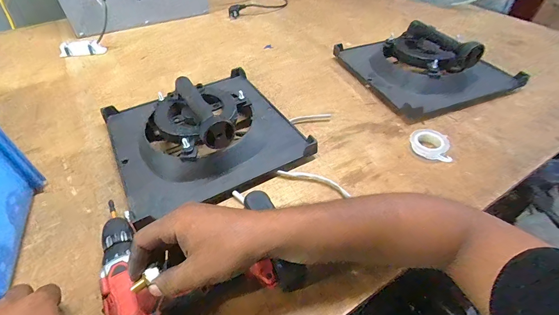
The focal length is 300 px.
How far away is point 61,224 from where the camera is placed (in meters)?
0.423

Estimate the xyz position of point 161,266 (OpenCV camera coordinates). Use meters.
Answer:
(-0.114, 0.105, 0.285)

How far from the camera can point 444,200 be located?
0.332 m

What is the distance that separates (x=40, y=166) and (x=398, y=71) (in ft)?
2.303

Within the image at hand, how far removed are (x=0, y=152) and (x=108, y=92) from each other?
0.308 meters

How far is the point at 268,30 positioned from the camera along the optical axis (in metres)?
0.874

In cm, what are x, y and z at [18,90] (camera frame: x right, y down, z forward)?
(-60.8, -15.7, 68.7)

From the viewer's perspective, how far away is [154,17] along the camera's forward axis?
0.952 meters

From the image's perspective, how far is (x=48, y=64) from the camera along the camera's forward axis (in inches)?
30.56

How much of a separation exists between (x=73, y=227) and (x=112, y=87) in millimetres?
385

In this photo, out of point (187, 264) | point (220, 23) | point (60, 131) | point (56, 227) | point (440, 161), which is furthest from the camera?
point (220, 23)

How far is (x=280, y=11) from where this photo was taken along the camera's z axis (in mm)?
1027

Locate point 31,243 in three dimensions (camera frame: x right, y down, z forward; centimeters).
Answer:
(-33.7, 11.6, 40.0)

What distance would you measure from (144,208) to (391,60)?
0.608 meters

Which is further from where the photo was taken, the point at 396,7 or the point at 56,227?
the point at 396,7

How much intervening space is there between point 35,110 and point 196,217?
59.5cm

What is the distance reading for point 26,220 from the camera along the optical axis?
1.376ft

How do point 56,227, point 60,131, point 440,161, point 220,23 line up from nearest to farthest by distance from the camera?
point 56,227 < point 440,161 < point 60,131 < point 220,23

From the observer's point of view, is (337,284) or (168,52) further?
(168,52)

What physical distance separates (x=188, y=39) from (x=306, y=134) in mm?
556

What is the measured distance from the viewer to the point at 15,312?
251 millimetres

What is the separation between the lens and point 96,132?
1.856ft
